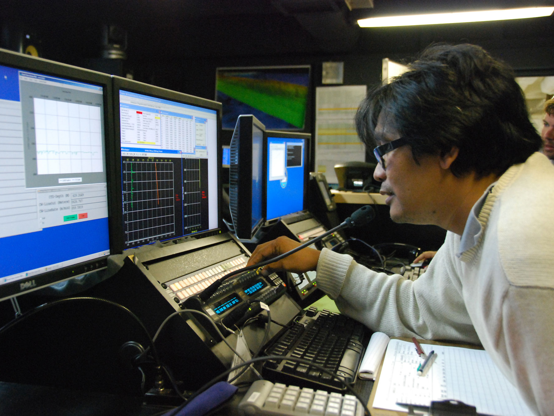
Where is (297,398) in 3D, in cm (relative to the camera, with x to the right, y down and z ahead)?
(3, 30, 67)

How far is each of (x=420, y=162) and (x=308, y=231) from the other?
945 millimetres

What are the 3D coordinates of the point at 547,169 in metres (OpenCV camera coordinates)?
(0.48, -0.07, 0.77)

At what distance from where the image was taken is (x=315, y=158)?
419cm

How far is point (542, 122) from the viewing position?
310 centimetres

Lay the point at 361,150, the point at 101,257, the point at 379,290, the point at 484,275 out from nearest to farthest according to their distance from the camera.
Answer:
the point at 484,275 → the point at 101,257 → the point at 379,290 → the point at 361,150

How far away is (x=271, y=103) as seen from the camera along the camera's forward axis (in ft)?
14.1

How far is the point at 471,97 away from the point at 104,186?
2.34ft

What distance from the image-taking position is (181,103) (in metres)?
1.02

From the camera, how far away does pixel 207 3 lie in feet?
13.0

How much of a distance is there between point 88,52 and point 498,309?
4457 mm

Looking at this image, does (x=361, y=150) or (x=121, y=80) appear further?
(x=361, y=150)

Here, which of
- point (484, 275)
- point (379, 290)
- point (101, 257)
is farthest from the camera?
point (379, 290)

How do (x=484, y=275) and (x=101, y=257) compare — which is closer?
(x=484, y=275)

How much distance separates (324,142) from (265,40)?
3.90 ft

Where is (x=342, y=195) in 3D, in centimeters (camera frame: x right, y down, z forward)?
(35, -7, 231)

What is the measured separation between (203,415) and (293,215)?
49.7 inches

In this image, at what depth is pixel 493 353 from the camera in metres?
0.75

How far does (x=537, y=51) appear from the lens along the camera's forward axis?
373 centimetres

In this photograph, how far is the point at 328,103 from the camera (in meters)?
4.14

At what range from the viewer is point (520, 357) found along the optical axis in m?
0.62

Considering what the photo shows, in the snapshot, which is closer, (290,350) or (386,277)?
(290,350)

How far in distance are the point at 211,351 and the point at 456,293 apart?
1.96 feet
